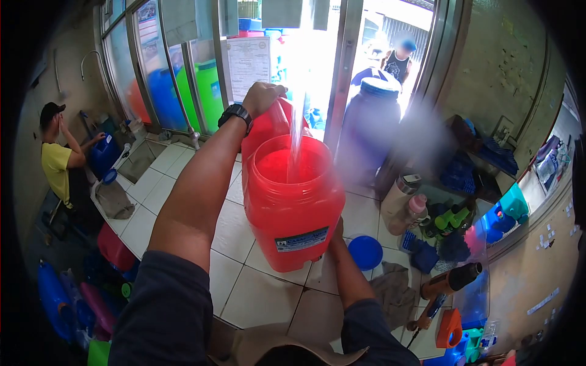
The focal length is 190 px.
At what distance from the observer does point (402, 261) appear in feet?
1.784

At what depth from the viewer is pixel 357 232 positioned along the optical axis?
632 mm

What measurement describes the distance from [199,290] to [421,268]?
0.683 meters

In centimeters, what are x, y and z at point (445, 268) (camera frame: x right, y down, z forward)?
(55.7, 33.8, 50.9)

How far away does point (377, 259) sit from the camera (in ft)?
1.750

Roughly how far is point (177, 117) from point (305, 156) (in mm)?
1011

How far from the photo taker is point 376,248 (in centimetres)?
53.9

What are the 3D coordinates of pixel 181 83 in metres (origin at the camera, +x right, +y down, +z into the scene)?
(-0.657, -0.538, 0.767)

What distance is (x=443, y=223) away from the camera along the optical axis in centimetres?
53.3

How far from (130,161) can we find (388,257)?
1570 mm

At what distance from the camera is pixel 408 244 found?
22.89 inches

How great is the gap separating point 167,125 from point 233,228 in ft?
2.729

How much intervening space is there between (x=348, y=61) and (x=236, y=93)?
44.6 cm

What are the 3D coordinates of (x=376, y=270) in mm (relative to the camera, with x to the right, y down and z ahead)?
(248, 291, 534)

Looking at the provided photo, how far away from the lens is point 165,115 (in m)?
0.866

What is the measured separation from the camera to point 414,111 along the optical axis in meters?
0.473

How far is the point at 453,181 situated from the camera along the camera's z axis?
40.8cm
